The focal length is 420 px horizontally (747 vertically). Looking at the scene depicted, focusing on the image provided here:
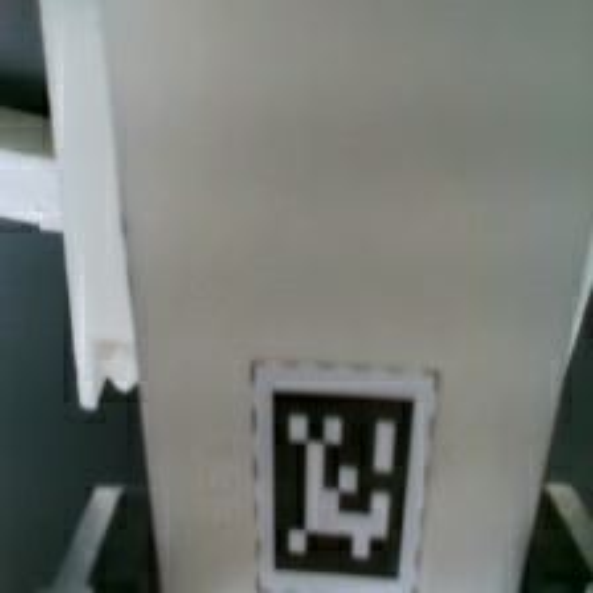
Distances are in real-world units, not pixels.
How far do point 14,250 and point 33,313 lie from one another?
0.081ft

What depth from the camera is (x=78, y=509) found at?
302 mm

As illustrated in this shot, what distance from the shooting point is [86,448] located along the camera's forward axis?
0.286 meters

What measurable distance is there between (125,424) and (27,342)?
65mm

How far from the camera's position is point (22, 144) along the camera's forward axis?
0.672ft

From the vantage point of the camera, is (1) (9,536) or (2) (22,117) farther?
(1) (9,536)

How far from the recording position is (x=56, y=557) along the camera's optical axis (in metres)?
0.317

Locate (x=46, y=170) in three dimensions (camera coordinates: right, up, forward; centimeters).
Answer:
(-12.2, 3.3, 20.2)

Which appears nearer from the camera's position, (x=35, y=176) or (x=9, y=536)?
(x=35, y=176)

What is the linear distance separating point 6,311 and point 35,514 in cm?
9.9

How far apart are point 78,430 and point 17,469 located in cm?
5.2

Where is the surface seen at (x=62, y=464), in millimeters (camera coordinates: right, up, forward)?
(-165, -67, 290)

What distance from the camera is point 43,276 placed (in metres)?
0.249

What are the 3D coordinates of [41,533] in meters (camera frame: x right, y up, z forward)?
(-0.192, -0.101, 0.310)

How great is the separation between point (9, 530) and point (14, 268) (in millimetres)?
133

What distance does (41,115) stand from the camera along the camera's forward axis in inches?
8.66

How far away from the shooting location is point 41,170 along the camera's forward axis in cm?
20.2

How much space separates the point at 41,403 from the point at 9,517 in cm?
7.3

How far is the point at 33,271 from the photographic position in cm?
24.7

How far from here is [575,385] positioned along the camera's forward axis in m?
0.273
